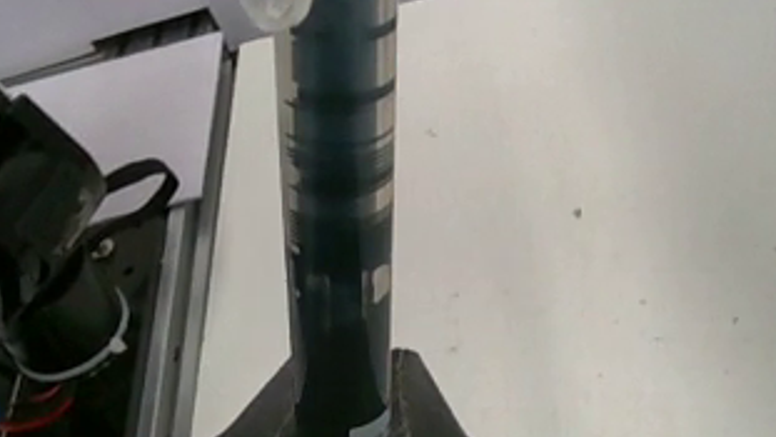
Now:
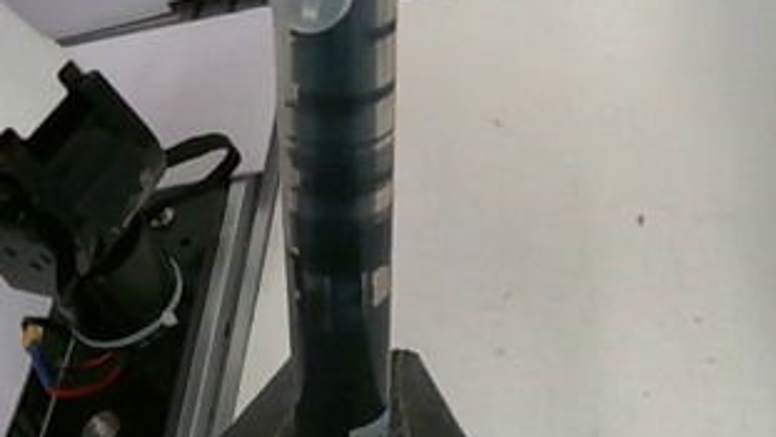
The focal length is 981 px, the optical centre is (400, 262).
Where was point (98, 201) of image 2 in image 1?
[38, 226]
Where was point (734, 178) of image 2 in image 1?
[664, 166]
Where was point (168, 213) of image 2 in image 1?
[108, 244]
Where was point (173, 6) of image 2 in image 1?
[97, 45]
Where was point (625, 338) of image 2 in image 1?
[573, 325]
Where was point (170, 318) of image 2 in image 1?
[119, 345]
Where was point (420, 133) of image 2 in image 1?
hidden
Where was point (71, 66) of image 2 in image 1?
out of view
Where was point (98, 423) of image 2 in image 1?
out of view
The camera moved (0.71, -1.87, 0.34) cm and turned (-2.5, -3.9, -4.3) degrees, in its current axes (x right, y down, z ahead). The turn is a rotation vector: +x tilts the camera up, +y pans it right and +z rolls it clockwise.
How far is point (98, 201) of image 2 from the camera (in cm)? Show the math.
In image 1: (38, 226)
Lens distortion: small
Corrected for the turn = (38, 226) rotated by (2.5, 3.9, 4.3) degrees = (116, 160)
Disparity in y = 160 - 201 = -41 px
Pixels from centre = 160 - 262 = -102 px
Depth = (focal length × move down - pixels from centre × move ahead) / disparity = (981 × (-1.87) - (-102) × 0.34) / (-41) = (-1834.47 - (-34.68)) / (-41) = -1799.79 / (-41) = 43.9 cm
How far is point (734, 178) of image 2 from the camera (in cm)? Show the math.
In image 1: (664, 166)
Lens distortion: small
Corrected for the turn = (664, 166) rotated by (2.5, 3.9, 4.3) degrees = (747, 143)
Disparity in y = 143 - 178 = -35 px
Pixels from centre = 143 - 262 = -119 px
Depth = (focal length × move down - pixels from centre × move ahead) / disparity = (981 × (-1.87) - (-119) × 0.34) / (-35) = (-1834.47 - (-40.46)) / (-35) = -1794.01 / (-35) = 51.3 cm
